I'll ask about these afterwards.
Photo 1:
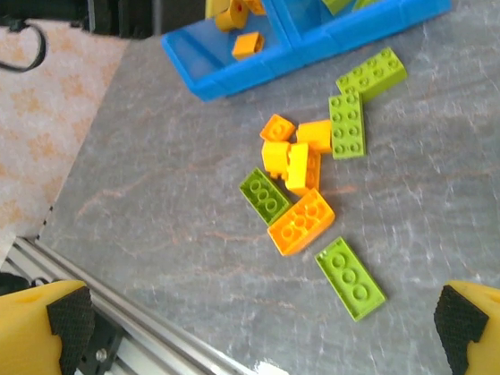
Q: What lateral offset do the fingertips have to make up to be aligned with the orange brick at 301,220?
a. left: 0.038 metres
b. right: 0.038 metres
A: b
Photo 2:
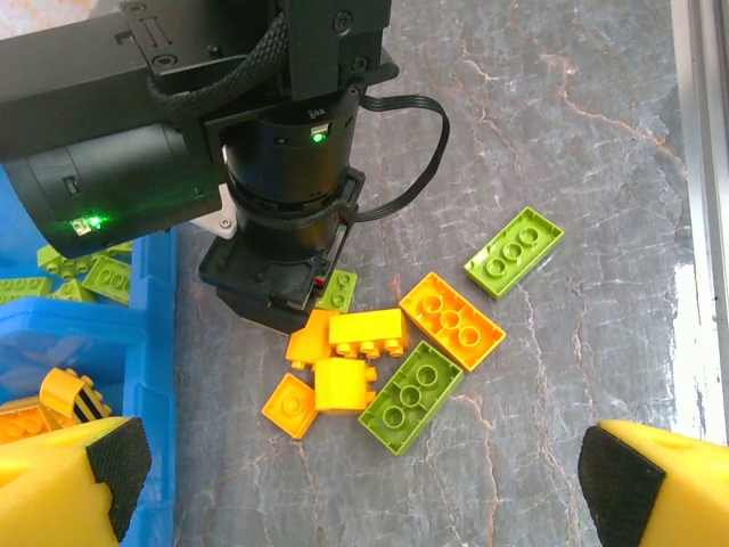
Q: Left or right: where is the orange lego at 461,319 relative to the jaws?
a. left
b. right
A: b
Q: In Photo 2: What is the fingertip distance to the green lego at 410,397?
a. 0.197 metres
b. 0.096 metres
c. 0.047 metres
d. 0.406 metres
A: a
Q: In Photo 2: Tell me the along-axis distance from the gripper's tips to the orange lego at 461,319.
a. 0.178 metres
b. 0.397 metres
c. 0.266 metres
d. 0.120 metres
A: a
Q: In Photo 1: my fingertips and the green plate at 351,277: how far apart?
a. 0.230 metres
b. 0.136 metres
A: a
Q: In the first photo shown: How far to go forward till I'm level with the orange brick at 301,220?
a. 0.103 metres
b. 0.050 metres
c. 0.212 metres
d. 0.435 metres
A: c
